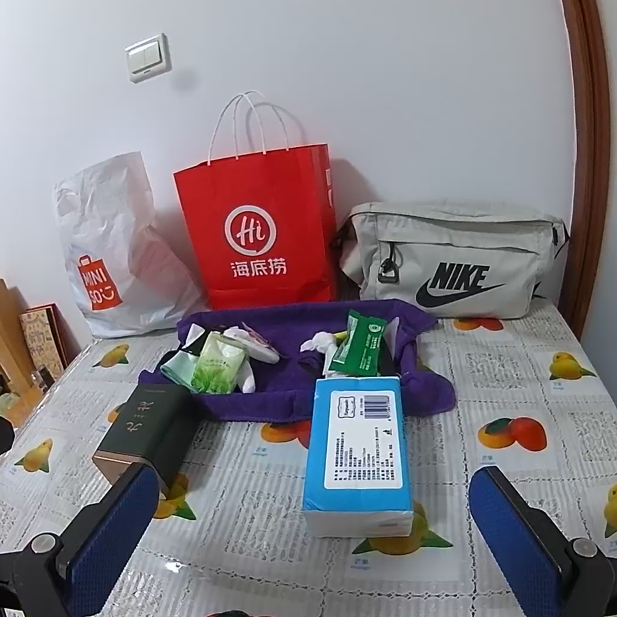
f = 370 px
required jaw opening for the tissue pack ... 8.7 cm
